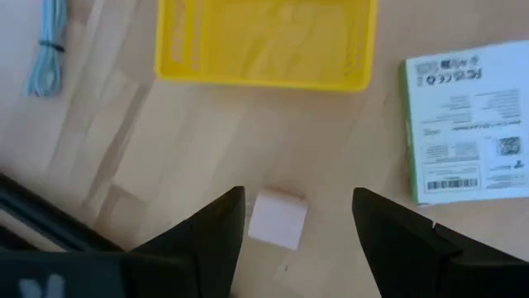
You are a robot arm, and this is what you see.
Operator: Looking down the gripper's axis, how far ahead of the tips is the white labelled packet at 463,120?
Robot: 4.2 inches
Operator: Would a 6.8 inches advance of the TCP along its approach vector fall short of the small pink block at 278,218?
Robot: no
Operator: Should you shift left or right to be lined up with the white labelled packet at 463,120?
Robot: right
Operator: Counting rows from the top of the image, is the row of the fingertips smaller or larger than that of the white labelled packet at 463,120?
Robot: larger
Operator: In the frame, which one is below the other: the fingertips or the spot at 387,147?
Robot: the fingertips
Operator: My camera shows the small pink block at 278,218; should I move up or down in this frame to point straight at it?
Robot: down
